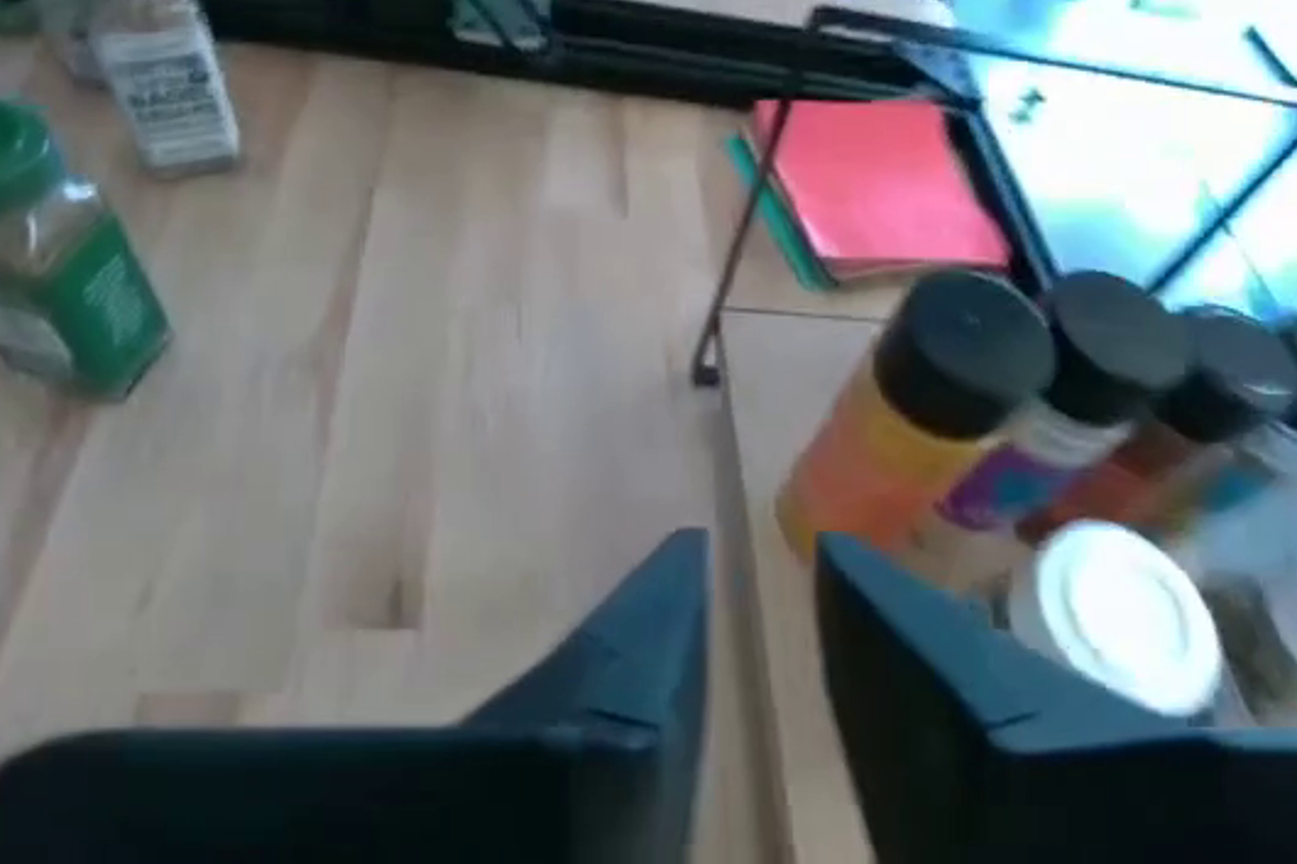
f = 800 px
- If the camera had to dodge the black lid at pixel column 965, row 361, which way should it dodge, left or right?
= left
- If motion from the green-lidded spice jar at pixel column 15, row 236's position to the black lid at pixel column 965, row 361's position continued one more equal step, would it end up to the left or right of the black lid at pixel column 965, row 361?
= right
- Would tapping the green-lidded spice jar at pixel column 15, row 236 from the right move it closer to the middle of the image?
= no
